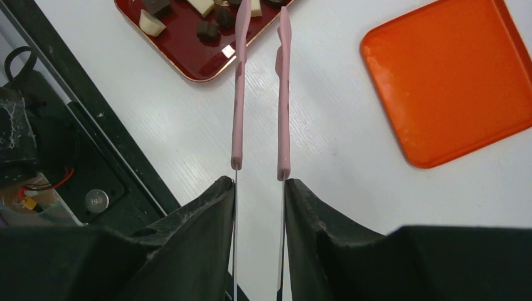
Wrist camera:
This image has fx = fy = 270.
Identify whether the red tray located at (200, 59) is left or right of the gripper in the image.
Left.
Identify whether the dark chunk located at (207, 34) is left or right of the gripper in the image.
Left.
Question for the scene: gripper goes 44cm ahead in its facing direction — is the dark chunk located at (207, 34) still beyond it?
Nope.
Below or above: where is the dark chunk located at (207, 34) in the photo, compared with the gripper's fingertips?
Above.
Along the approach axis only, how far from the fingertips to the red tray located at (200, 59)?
Approximately 9in.
